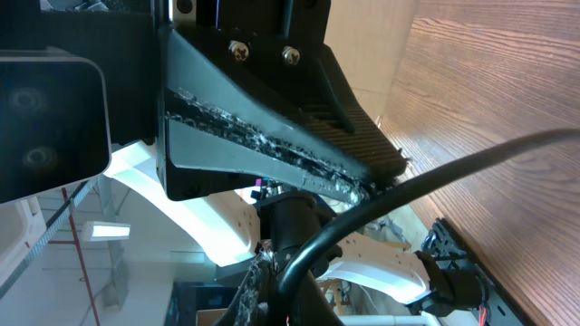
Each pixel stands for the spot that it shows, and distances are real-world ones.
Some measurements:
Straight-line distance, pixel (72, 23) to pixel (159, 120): 40 mm.
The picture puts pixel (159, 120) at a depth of 115 mm.
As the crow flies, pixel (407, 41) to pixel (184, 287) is 4773 mm.
